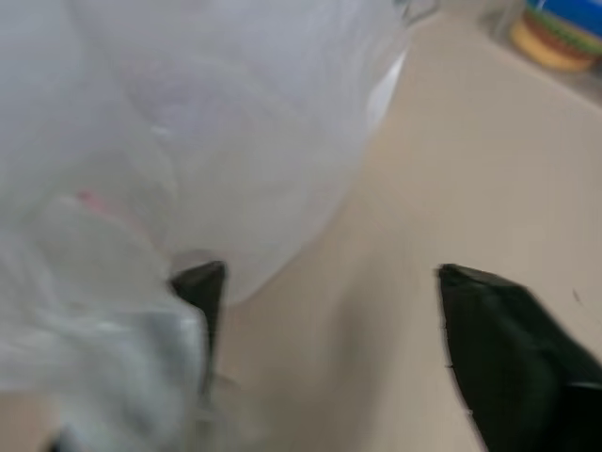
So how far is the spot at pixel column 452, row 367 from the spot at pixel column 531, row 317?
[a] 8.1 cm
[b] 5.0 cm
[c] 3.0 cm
c
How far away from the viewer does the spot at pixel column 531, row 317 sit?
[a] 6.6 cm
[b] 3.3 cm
a
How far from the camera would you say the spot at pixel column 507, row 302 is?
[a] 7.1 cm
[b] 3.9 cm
a
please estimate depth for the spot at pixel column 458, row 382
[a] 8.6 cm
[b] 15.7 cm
a
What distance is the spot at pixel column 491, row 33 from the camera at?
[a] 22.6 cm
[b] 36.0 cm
b
